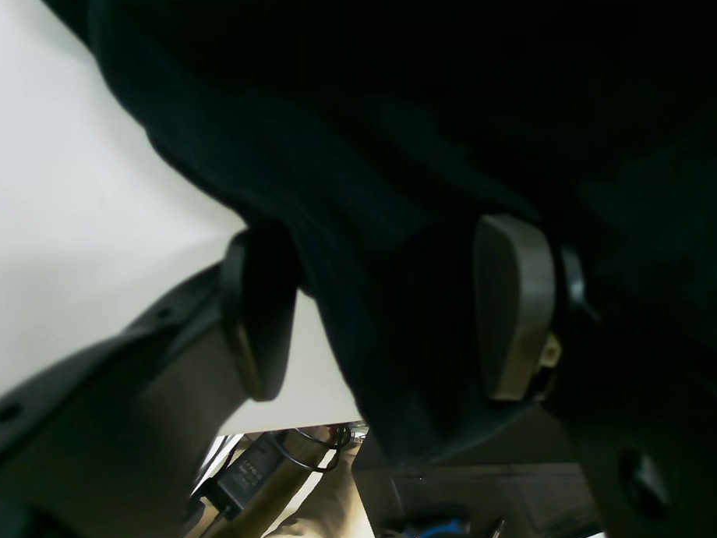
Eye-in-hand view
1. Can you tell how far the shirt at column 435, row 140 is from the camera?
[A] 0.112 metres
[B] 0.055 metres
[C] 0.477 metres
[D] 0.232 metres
A
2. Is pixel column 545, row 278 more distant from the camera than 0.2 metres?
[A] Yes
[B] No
B
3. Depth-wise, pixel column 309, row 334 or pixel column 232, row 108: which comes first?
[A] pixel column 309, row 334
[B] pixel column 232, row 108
B
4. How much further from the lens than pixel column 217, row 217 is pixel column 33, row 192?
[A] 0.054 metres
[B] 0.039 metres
B
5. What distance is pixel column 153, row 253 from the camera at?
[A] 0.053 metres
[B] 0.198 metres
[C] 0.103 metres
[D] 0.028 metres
B
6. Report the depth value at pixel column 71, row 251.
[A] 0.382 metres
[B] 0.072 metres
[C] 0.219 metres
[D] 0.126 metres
C
